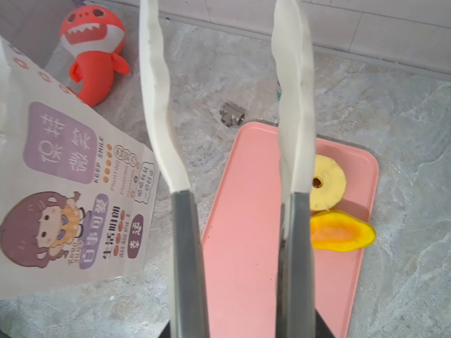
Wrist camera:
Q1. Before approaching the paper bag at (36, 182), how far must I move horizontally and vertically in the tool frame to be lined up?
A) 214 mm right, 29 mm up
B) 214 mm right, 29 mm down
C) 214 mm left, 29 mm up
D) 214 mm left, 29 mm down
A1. D)

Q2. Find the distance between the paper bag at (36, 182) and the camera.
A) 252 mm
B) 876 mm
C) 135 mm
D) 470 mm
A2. A)

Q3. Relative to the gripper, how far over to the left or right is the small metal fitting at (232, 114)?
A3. 19 mm left

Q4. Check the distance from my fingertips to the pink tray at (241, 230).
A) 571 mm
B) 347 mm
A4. B)

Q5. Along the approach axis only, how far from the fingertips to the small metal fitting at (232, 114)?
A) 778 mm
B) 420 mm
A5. B)

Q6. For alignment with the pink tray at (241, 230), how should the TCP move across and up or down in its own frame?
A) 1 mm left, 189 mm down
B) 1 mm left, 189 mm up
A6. A)

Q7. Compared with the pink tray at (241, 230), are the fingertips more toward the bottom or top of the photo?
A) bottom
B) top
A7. A)

